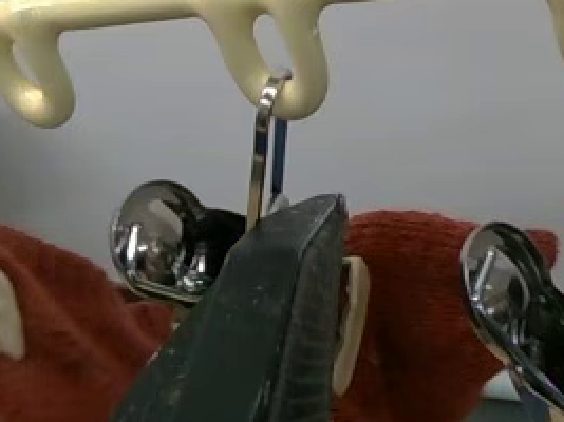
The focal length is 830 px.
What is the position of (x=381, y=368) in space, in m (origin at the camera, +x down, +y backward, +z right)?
(0.023, -0.123, 0.015)

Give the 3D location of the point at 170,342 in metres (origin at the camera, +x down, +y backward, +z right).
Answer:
(0.011, -0.077, -0.009)

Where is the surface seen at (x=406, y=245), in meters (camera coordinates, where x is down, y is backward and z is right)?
(0.005, -0.128, 0.020)

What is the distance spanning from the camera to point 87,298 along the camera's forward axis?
0.583ft

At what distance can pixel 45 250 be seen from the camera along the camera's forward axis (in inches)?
6.93

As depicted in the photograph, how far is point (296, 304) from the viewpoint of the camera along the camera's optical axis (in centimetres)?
7.8

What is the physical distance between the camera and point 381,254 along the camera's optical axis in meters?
0.13

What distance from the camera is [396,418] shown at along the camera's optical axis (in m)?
0.12

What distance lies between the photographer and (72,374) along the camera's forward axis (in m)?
0.17

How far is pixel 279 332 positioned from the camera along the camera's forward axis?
73 mm

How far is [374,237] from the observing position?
5.07 inches

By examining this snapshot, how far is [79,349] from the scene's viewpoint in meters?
0.17
